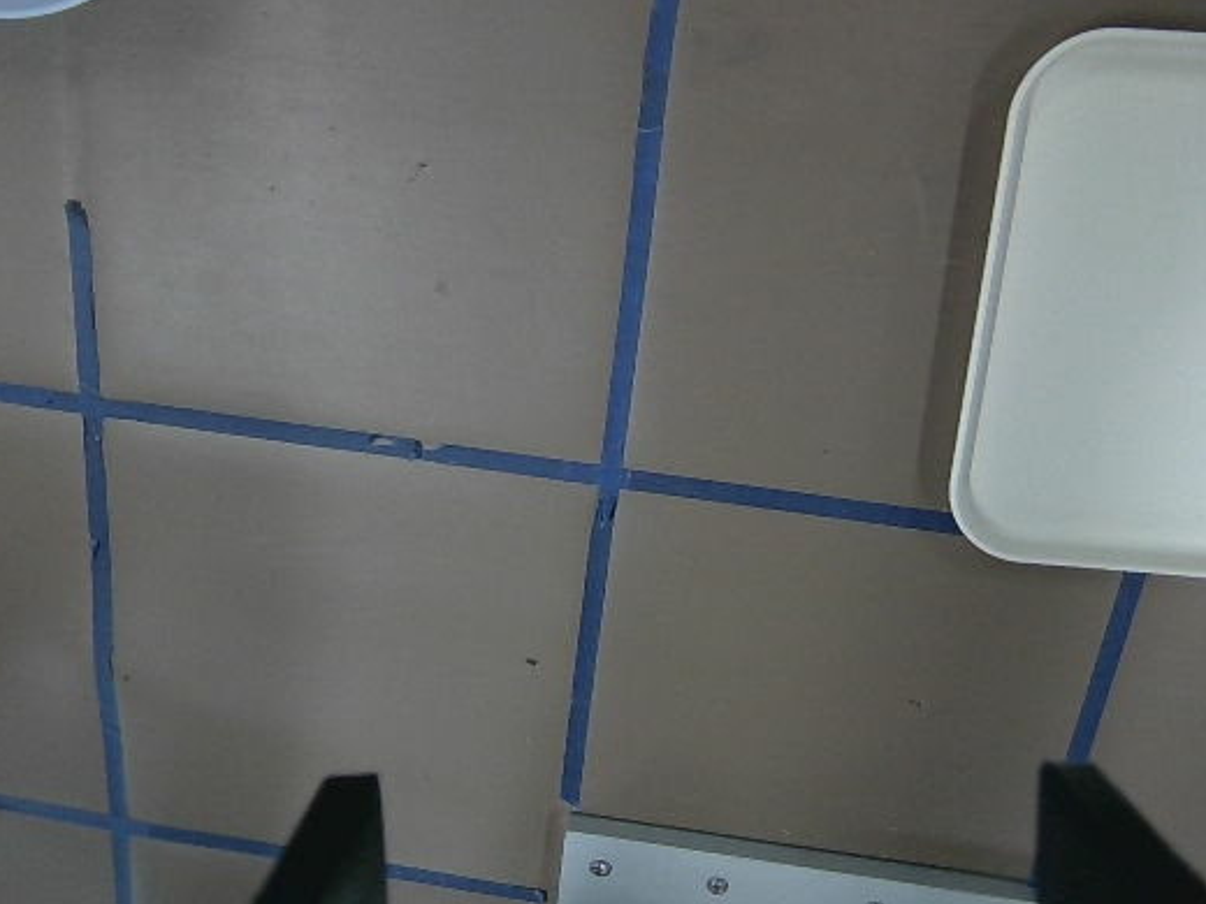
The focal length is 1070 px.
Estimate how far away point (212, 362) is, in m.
0.488
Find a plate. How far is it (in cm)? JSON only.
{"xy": [1163, 413], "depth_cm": 45.1}
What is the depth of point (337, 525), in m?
0.510
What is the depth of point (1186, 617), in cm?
48.2
